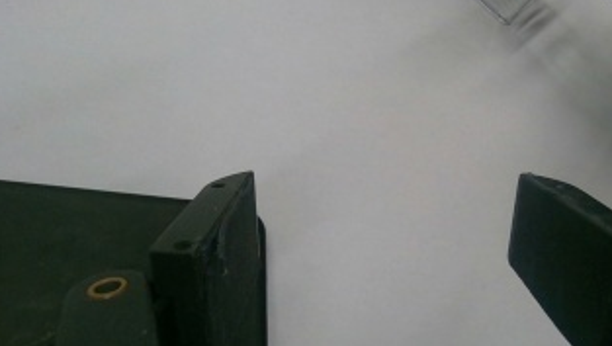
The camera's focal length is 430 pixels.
In this picture, how far from the camera is the surface at (x=288, y=313)?
Answer: approx. 161 mm
In this picture, how far from the camera is the surface at (x=274, y=69)?
Answer: approx. 227 mm
In this picture, how far from the camera is the surface at (x=476, y=110)?
Answer: approx. 268 mm
In this picture, how far from the camera is the surface at (x=550, y=143)?
Answer: approx. 277 mm
